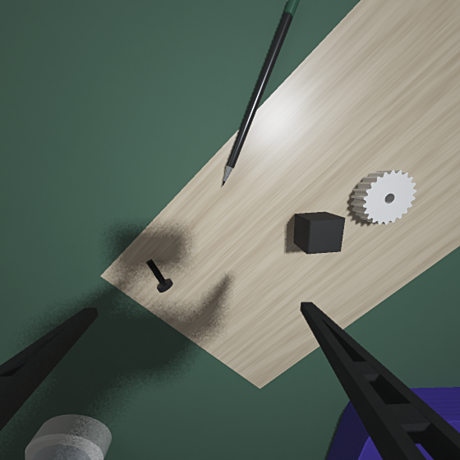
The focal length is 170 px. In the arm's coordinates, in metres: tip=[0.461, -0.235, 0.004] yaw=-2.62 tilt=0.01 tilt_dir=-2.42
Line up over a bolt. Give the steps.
Bolt: pixel (163, 282)
Going straight down, the gripper lands at: (211, 239)
Gap right in the image ≈ -0.046 m
Gap up in the image ≈ -0.039 m
Image right, in the arm's axes = (cos(yaw), sin(yaw)) = (cos(-2.62), sin(-2.62)) = (-0.867, -0.498)
Image up, in the arm's axes = (-sin(yaw), cos(yaw)) = (0.498, -0.867)
Move = gap right × image right + gap up × image up = -0.046 × (-0.867, -0.498) + (-0.039) × (0.498, -0.867) = (0.020, 0.057) m
Target = tip + move = (0.461, -0.235) + (0.020, 0.057) = (0.481, -0.178) m
Distance to move = √(0.020² + 0.057²) = 0.060 m
Lined up before moving (within 0.02 m)? 0.060 ≥ 0.02, so no
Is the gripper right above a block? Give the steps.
Block: pixel (319, 232)
Going straight down, the gripper lands at: (211, 239)
Gap right in the image ≈ 0.087 m
Gap up in the image ≈ 0.015 m
Image right, in the arm's axes = (cos(yaw), sin(yaw)) = (cos(-2.62), sin(-2.62)) = (-0.867, -0.498)
Image up, in the arm's axes = (-sin(yaw), cos(yaw)) = (0.498, -0.867)
Move = gap right × image right + gap up × image up = 0.087 × (-0.867, -0.498) + 0.015 × (0.498, -0.867) = (-0.068, -0.056) m
Target = tip + move = (0.461, -0.235) + (-0.068, -0.056) = (0.393, -0.291) m
Distance to move = √((-0.068)² + (-0.056)²) = 0.088 m
Lined up (within 0.02 m)? 0.088 ≥ 0.02, so no
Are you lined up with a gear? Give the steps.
Gear: pixel (376, 192)
Going straight down, the gripper lands at: (211, 239)
Gap right in the image ≈ 0.140 m
Gap up in the image ≈ 0.044 m
Image right, in the arm's axes = (cos(yaw), sin(yaw)) = (cos(-2.62), sin(-2.62)) = (-0.867, -0.498)
Image up, in the arm's axes = (-sin(yaw), cos(yaw)) = (0.498, -0.867)
Move = gap right × image right + gap up × image up = 0.140 × (-0.867, -0.498) + 0.044 × (0.498, -0.867) = (-0.099, -0.108) m
Target = tip + move = (0.461, -0.235) + (-0.099, -0.108) = (0.362, -0.343) m
Distance to move = √((-0.099)² + (-0.108)²) = 0.147 m
Lined up (within 0.02 m)? 0.147 ≥ 0.02, so no
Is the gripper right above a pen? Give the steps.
Pen: pixel (261, 85)
Going straight down, the gripper lands at: (211, 239)
Gap right in the image ≈ 0.040 m
Gap up in the image ≈ 0.120 m
Image right, in the arm's axes = (cos(yaw), sin(yaw)) = (cos(-2.62), sin(-2.62)) = (-0.867, -0.498)
Image up, in the arm's axes = (-sin(yaw), cos(yaw)) = (0.498, -0.867)
Move = gap right × image right + gap up × image up = 0.040 × (-0.867, -0.498) + 0.120 × (0.498, -0.867) = (0.025, -0.124) m
Target = tip + move = (0.461, -0.235) + (0.025, -0.124) = (0.486, -0.359) m
Distance to move = √(0.025² + (-0.124)²) = 0.126 m
Lined up (within 0.02 m)? 0.126 ≥ 0.02, so no
